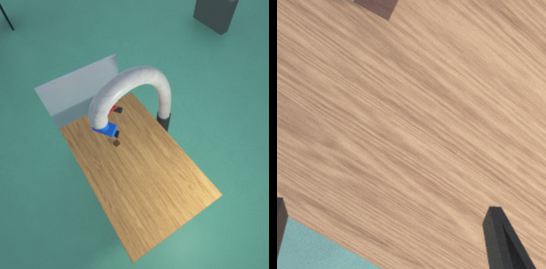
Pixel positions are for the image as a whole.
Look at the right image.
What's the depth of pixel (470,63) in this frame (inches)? 11.8 in.
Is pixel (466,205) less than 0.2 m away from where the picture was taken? No.
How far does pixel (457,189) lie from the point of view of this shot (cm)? 36.1 cm.
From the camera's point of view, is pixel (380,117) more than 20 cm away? Yes.
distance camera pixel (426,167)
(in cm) 34.8 cm.
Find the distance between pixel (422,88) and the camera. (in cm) 31.0 cm.
